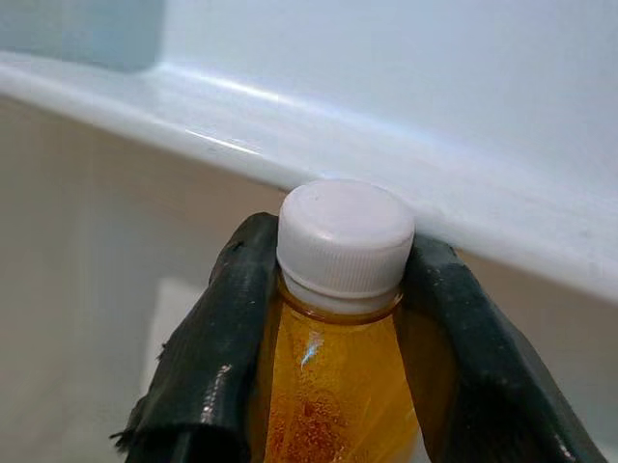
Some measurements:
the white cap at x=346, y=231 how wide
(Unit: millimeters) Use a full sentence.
The real width of the white cap at x=346, y=231 is roughly 25mm.

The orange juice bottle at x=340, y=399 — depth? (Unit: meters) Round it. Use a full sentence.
The orange juice bottle at x=340, y=399 is at a depth of 0.09m.

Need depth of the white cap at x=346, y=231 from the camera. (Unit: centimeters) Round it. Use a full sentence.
The camera is separated from the white cap at x=346, y=231 by 7cm.

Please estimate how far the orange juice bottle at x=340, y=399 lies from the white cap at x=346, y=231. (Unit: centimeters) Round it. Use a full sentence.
The 3D distance between the orange juice bottle at x=340, y=399 and the white cap at x=346, y=231 comes to 4cm.

